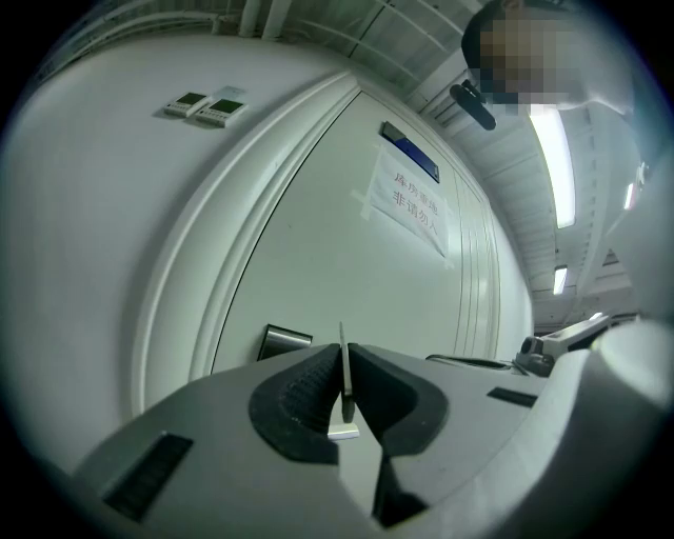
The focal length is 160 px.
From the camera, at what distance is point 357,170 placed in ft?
1.104

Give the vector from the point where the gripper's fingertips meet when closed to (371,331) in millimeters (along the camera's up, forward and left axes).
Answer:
(-66, 170, -52)

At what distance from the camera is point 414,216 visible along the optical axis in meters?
0.390

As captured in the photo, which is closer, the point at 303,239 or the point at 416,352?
the point at 303,239

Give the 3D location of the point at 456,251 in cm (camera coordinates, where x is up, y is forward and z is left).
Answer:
(5.3, 46.8, -40.1)

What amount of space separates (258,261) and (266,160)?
0.581 ft

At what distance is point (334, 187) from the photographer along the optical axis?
300 mm

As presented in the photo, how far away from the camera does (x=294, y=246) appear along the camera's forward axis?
0.248 metres

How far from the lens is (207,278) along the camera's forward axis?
0.577ft

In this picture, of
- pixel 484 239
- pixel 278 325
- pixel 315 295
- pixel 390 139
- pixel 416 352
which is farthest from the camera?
pixel 484 239

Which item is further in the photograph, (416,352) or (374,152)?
(374,152)

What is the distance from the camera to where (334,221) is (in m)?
0.286

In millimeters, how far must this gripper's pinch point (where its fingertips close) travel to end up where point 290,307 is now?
144

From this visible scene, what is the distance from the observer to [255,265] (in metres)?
0.218

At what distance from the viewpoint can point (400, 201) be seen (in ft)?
1.238

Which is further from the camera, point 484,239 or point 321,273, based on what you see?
point 484,239

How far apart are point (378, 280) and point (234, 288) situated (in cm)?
24.9

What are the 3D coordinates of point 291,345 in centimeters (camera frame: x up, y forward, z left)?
(-11.6, 21.2, 6.9)

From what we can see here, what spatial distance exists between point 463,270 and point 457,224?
175 mm

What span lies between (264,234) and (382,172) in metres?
0.334

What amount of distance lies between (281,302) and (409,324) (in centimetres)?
26.9

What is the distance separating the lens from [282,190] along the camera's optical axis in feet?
0.828

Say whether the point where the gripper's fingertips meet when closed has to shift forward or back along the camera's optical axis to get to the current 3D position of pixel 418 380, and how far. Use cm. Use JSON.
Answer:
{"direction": "back", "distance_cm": 5.5}

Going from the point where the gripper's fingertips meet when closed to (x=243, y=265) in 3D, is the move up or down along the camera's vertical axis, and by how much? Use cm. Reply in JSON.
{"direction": "up", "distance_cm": 5.5}

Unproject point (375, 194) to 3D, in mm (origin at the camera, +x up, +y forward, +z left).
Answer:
(168, 344, -85)

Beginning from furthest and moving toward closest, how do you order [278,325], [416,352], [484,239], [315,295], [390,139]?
[484,239] → [390,139] → [416,352] → [315,295] → [278,325]

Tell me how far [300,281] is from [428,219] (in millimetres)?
399
